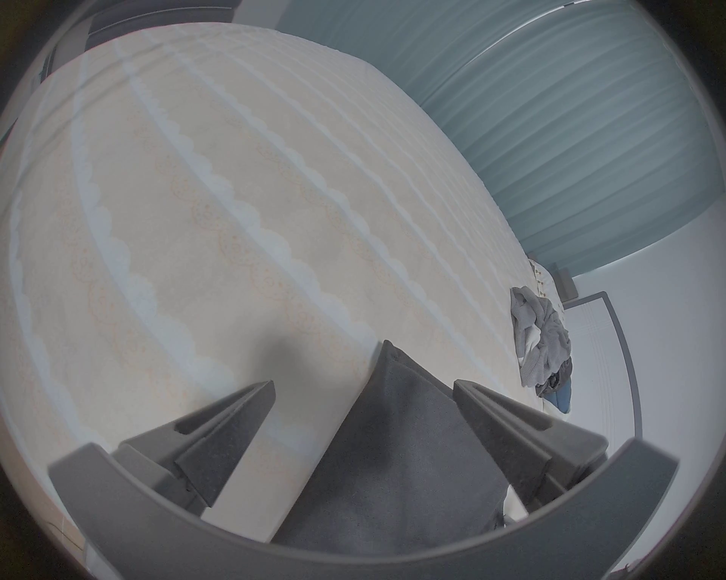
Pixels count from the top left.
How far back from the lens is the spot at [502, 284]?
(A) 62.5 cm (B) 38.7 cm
B
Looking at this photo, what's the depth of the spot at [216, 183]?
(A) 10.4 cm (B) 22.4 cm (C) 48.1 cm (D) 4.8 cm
A
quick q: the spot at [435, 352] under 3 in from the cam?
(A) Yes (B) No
B
